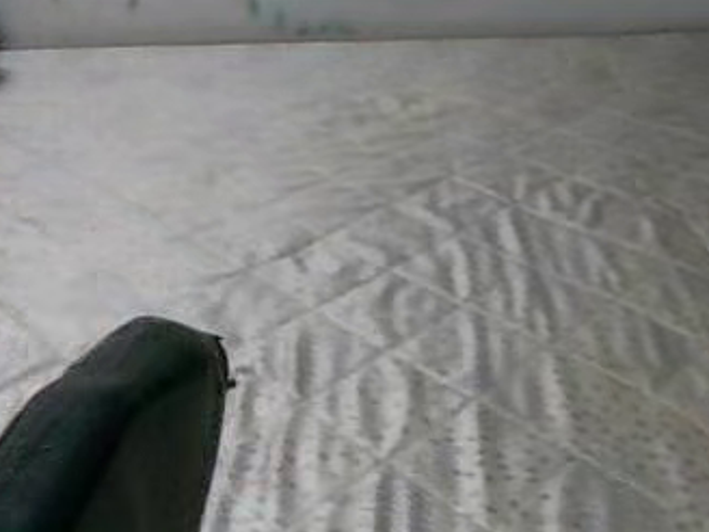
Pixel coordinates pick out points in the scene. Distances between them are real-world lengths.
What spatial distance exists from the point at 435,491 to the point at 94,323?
0.361 meters

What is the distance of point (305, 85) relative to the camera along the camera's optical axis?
122.9 cm

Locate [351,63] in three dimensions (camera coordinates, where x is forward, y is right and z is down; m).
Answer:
(1.281, -0.003, -0.287)

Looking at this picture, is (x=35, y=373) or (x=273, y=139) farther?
(x=273, y=139)

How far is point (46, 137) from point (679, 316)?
79.1cm

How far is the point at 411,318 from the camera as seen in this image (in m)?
0.772

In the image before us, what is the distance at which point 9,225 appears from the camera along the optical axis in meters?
0.956

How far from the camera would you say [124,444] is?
7.3cm

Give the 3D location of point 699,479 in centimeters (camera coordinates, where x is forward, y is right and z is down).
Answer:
(59.4, 24.2, 15.0)

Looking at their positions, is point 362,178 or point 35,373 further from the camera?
point 362,178

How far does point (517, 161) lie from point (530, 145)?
0.041 m

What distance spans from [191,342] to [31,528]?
0.032 meters

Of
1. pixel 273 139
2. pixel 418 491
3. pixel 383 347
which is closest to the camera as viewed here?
pixel 418 491

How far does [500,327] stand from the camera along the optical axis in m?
0.754

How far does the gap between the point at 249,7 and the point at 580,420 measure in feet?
3.108

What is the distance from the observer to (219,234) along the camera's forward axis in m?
0.913

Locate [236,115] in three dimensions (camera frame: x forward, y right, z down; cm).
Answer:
(115.8, -14.9, -19.0)

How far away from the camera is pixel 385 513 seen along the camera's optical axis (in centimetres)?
59.0

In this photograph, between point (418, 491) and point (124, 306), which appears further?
point (124, 306)

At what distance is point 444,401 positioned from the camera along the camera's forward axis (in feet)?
2.230

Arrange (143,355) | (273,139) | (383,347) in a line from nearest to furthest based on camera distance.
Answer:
(143,355) → (383,347) → (273,139)

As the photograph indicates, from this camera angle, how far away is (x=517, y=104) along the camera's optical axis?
44.62 inches

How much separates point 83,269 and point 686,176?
0.637 meters
